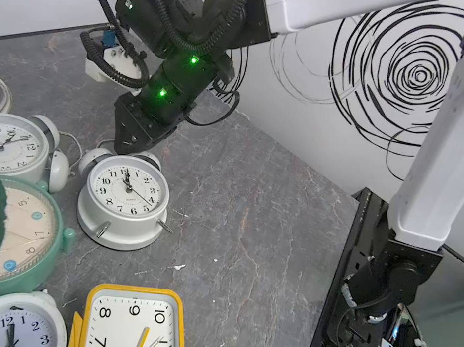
### Compared with 4.5 centimeters, is the alarm clock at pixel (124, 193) wider?
Yes.

### Does the alarm clock have to move left or right to be centred horizontally in the picture?
Right.

